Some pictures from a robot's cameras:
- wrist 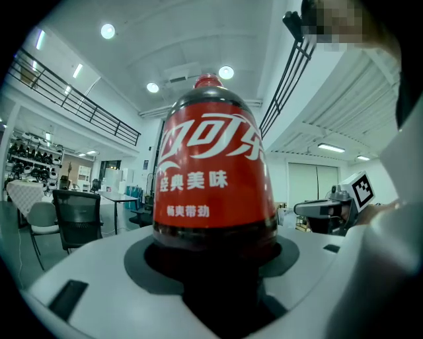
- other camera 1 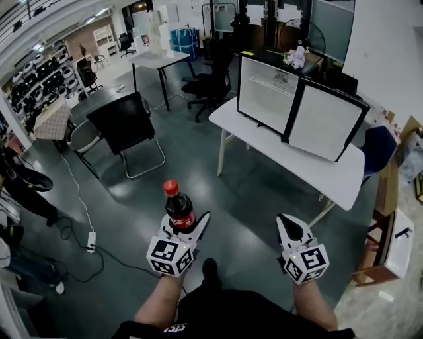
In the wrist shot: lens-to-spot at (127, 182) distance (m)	3.57
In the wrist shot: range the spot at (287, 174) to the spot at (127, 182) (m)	6.61
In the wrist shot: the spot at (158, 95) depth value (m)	3.48
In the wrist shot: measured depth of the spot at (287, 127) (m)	1.61
